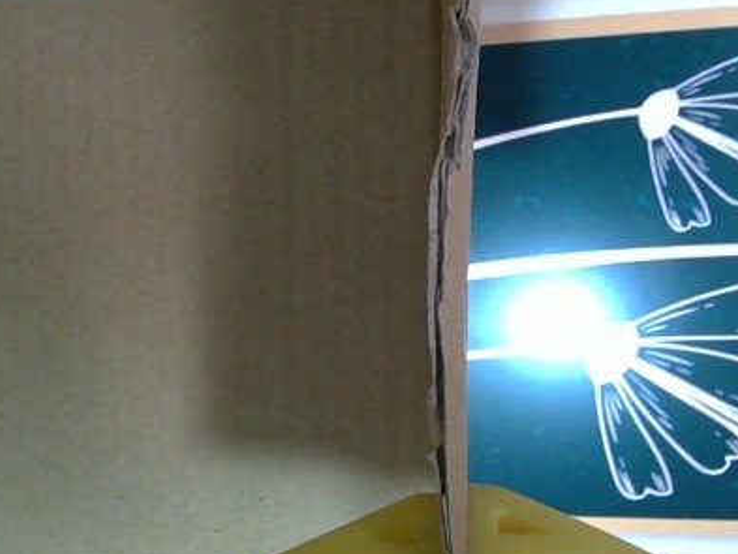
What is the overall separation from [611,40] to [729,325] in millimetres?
186

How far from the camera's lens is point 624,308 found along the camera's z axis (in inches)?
17.66

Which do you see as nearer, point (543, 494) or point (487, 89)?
point (487, 89)

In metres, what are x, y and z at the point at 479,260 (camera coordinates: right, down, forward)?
(0.070, -0.011, 0.464)

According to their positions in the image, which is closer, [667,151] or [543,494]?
[667,151]

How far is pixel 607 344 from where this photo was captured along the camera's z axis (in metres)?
0.457

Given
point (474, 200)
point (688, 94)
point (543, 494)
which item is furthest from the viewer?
point (543, 494)

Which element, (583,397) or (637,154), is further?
(583,397)

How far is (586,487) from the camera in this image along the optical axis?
1.582ft

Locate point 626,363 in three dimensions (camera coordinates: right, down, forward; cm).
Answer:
(16.2, 5.4, 45.6)

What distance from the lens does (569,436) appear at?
0.477 meters

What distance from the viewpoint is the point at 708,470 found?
18.06 inches

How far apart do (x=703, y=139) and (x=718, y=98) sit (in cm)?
2.5

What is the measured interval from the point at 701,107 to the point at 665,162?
37 millimetres

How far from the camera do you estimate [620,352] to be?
45.6 cm

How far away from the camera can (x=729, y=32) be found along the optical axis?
398 millimetres

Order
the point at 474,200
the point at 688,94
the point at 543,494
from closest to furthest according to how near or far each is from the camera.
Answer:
the point at 688,94 < the point at 474,200 < the point at 543,494

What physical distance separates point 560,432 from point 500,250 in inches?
5.00

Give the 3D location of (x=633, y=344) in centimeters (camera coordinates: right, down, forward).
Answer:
(16.6, 4.2, 45.3)

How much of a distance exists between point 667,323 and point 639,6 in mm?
190

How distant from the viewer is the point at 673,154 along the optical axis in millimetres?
420

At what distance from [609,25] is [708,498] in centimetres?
30.4

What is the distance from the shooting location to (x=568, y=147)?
0.435 metres
